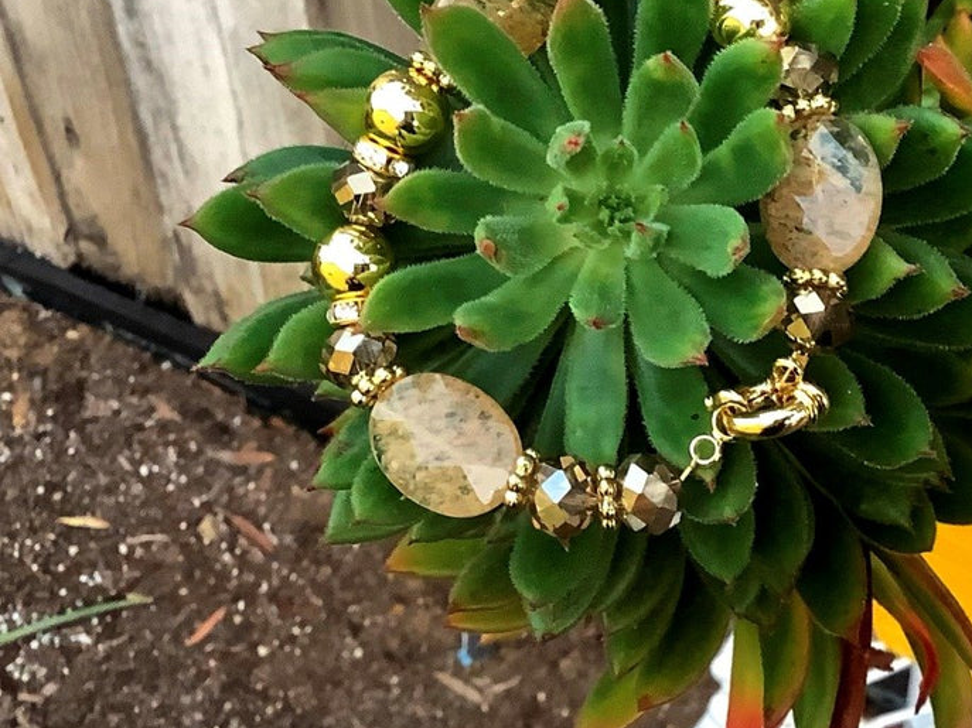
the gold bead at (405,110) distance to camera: 0.246 m
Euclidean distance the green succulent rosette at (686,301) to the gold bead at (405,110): 0.042 m
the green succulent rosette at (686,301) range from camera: 0.238 m
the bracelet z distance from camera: 0.237 m
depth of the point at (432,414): 0.235 m
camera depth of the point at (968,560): 0.327 m
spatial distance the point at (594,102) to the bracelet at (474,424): 0.043 m
